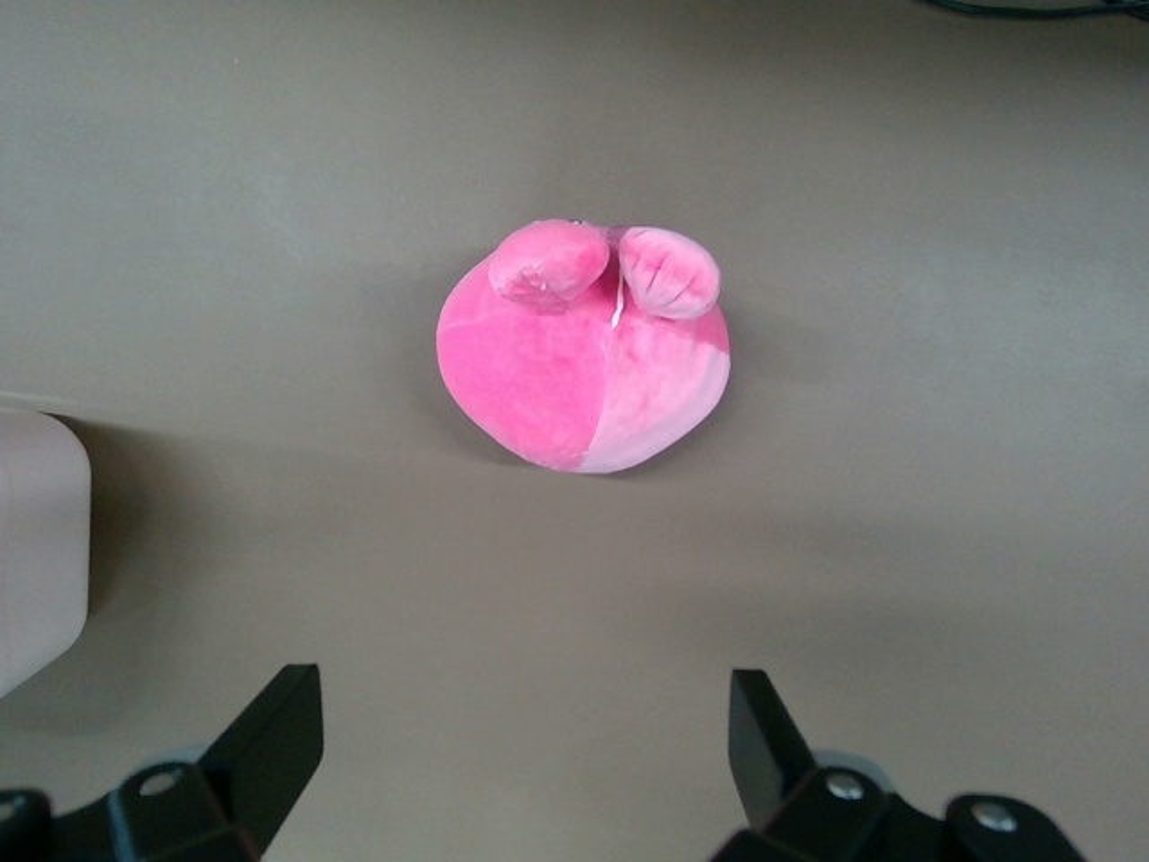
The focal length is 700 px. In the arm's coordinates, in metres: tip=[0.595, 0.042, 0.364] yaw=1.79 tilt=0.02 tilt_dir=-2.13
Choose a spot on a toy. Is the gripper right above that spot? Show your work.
Toy: at (586, 352)
Where the gripper would land: (568, 464)
Gap right in the image ≈ 0.013 m
Gap up in the image ≈ 0.082 m
Image right, in the arm's axes = (cos(yaw), sin(yaw)) = (cos(1.79), sin(1.79)) = (-0.217, 0.976)
Image up, in the arm's axes = (-sin(yaw), cos(yaw)) = (-0.976, -0.217)
Move = gap right × image right + gap up × image up = 0.013 × (-0.217, 0.976) + 0.082 × (-0.976, -0.217) = (-0.083, -0.005) m
Goal = tip + move = (0.595, 0.042) + (-0.083, -0.005) = (0.512, 0.037) m
Length of the move = √((-0.083)² + (-0.005)²) = 0.083 m
Lined up (within 0.02 m)? 0.083 ≥ 0.02, so no
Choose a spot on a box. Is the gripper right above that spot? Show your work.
Box: at (36, 539)
Where the gripper would land: (568, 464)
Gap right in the image ≈ -0.347 m
Gap up in the image ≈ -0.034 m
Image right, in the arm's axes = (cos(yaw), sin(yaw)) = (cos(1.79), sin(1.79)) = (-0.217, 0.976)
Image up, in the arm's axes = (-sin(yaw), cos(yaw)) = (-0.976, -0.217)
Move = gap right × image right + gap up × image up = -0.347 × (-0.217, 0.976) + (-0.034) × (-0.976, -0.217) = (0.108, -0.331) m
Goal = tip + move = (0.595, 0.042) + (0.108, -0.331) = (0.703, -0.289) m
Length of the move = √(0.108² + (-0.331)²) = 0.348 m
Lined up (within 0.02 m)? 0.348 ≥ 0.02, so no
